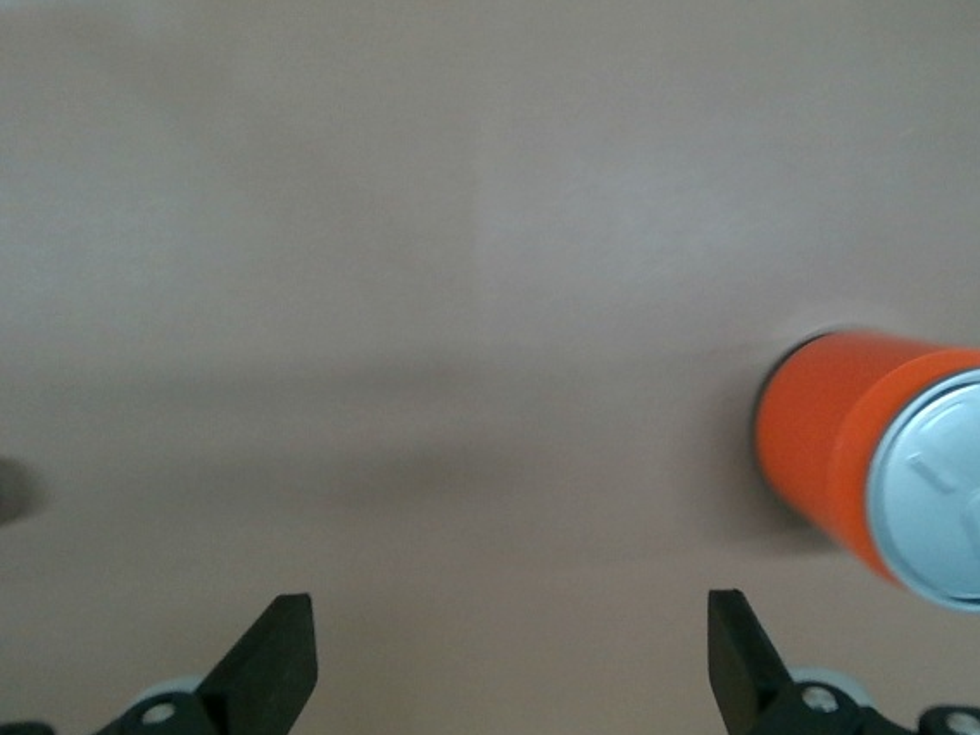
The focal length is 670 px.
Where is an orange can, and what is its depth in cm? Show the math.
Location: (949, 463)
Edge pixels: (911, 588), (949, 346)
Apparent size = √((949 - 911)² + (588 - 346)²) = 245 px
Real size ≈ 16.7 cm
Depth = focal length · real size / apparent size = 670 · 16.7 / 245 = 45.7 cm
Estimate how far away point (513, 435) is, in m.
0.619
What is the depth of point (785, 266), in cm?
60.4
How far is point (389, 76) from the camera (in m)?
0.571
